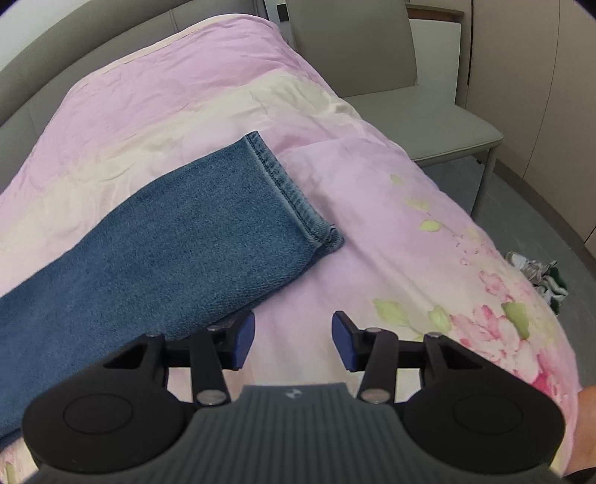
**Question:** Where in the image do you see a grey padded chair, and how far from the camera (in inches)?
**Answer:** (376,67), 27.9 inches

